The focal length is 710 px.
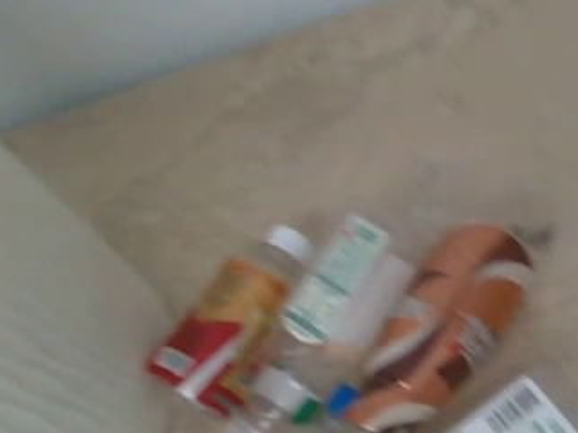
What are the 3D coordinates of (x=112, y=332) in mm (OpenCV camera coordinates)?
(-102, 69, 430)

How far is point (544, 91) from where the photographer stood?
1.618 ft

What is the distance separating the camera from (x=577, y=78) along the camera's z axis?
48.7 cm

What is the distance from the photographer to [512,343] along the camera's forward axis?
0.401 meters

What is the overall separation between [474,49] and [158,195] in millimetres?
278

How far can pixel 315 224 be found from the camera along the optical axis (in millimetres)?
516

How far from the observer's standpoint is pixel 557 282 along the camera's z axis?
41.0 cm

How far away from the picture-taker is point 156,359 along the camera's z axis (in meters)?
0.430

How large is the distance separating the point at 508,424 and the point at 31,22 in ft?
1.776

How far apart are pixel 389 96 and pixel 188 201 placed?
0.178m

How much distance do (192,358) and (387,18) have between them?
338 millimetres

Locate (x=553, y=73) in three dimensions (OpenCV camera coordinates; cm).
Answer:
(18.9, -10.3, 49.8)

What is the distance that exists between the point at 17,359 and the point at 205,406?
0.108m

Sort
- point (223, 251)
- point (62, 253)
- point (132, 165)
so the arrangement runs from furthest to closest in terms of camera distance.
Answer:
point (132, 165)
point (223, 251)
point (62, 253)

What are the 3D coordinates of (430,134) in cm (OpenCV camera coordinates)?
(10.3, -5.9, 51.6)

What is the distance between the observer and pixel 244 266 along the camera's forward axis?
0.448 m

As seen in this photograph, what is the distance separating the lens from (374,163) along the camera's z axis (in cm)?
52.3

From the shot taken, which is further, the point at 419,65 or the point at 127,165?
the point at 127,165

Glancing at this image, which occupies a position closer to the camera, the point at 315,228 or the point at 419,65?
the point at 315,228

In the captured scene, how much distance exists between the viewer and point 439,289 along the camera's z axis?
1.203 ft

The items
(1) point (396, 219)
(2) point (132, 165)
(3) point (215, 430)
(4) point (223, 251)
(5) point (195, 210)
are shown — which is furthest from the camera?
(2) point (132, 165)

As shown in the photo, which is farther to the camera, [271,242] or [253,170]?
[253,170]

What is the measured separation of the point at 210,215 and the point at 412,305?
0.784 feet
